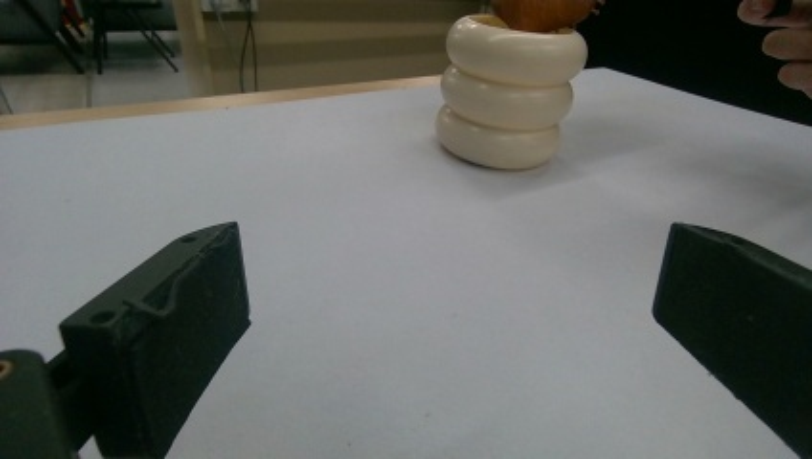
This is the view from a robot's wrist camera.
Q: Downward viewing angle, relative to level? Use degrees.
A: 35 degrees
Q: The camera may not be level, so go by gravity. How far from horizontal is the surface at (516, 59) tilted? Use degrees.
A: 77 degrees
